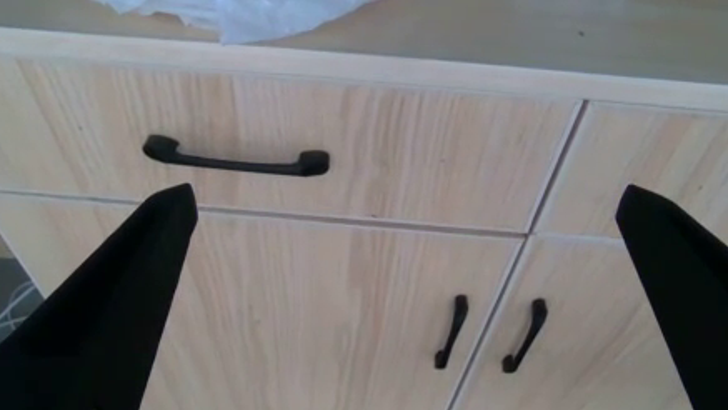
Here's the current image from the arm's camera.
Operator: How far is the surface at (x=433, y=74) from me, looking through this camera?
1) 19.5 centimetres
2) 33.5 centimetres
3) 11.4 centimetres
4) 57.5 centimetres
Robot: 2)
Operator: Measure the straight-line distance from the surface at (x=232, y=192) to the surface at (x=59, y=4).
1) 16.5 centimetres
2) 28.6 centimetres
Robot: 1)
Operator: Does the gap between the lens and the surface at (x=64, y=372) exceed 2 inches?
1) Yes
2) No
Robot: 1)
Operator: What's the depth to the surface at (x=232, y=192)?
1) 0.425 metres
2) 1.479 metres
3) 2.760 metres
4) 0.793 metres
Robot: 1)
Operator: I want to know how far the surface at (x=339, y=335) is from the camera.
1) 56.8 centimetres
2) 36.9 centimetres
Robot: 1)
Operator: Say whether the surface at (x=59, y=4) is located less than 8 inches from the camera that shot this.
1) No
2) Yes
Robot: 1)
